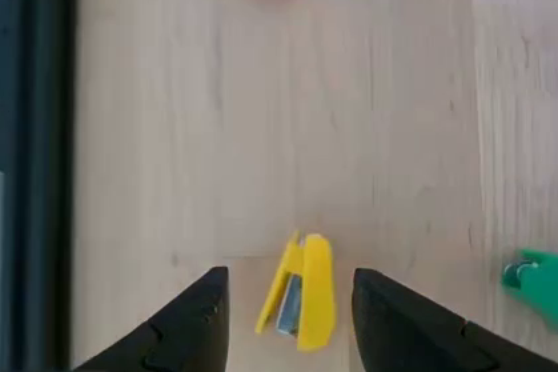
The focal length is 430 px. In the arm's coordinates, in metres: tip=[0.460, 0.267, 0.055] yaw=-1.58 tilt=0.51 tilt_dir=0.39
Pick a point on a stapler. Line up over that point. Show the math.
Stapler: at (301, 286)
Going straight down, the gripper lands at: (299, 276)
Offset right in the picture ≈ 0.000 m
Offset up in the picture ≈ -0.003 m
Picture right, in the arm's axes = (cos(yaw), sin(yaw)) = (cos(-1.58), sin(-1.58)) = (-0.009, -1.000)
Picture up, in the arm's axes = (-sin(yaw), cos(yaw)) = (1.000, -0.009)
Move = offset right × picture right + offset up × picture up = 0.000 × (-0.009, -1.000) + (-0.003) × (1.000, -0.009) = (-0.003, 0.000) m
Goal = tip + move = (0.460, 0.267) + (-0.003, 0.000) = (0.457, 0.267) m
Length of the move = √((-0.003)² + 0.000²) = 0.003 m
Lined up to begin with (within 0.02 m)? 0.003 < 0.02, so yes
